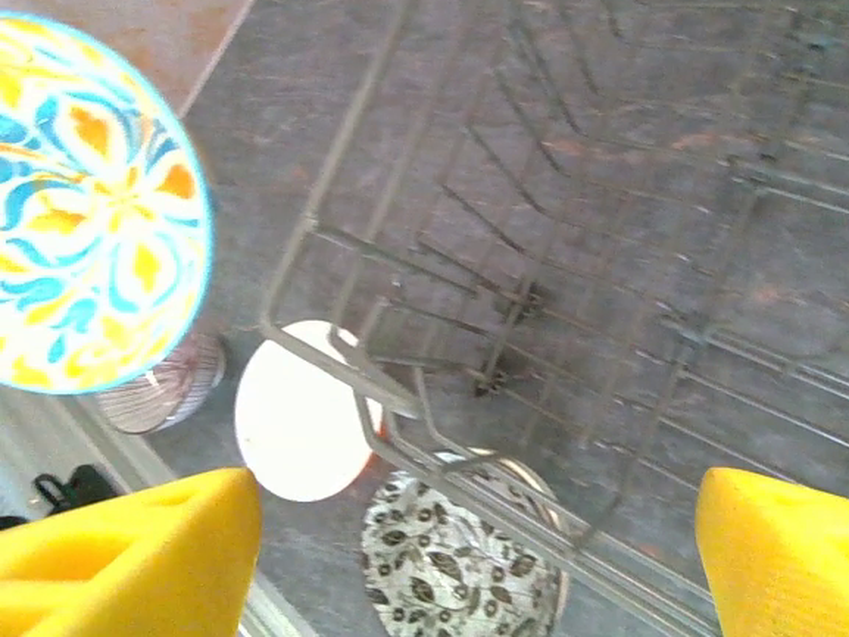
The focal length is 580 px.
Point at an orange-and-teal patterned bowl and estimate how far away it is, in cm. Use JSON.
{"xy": [106, 218], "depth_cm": 22.5}
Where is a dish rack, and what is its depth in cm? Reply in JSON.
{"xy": [620, 228], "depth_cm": 38.9}
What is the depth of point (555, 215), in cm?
40.7
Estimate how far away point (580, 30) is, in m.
0.432
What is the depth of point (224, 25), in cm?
64.6
